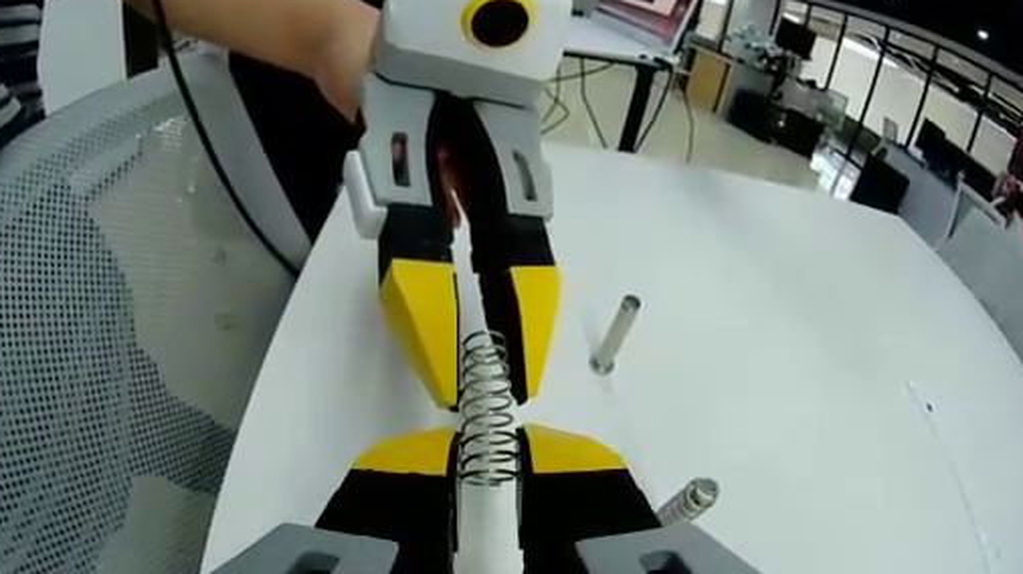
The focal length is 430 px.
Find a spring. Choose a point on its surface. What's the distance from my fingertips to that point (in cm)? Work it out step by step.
Where the fingertips would meet: at (488, 440), depth: about 12.5 cm
Spring: at (486, 407), depth: about 12.7 cm
Forward = object depth - fingertip depth = 12.7 - 12.5 = 0.2 cm
Right of the fingertips: about -0.1 cm
Down from the fingertips: about -1.1 cm
Distance = sqrt(forward^2 + right^2 + down^2) = sqrt(0.2^2 + (-0.1)^2 + (-1.1)^2) = 1.1 cm
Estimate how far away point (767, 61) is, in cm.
370.1
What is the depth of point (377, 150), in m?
0.153
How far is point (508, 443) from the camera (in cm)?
12.0
